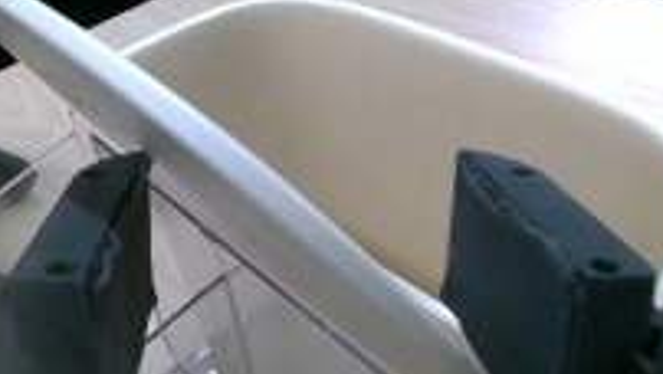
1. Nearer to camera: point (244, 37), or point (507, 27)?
Point (244, 37).
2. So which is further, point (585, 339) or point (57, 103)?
Point (57, 103).
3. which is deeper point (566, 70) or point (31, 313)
Point (566, 70).
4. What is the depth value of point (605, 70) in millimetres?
~432 mm.
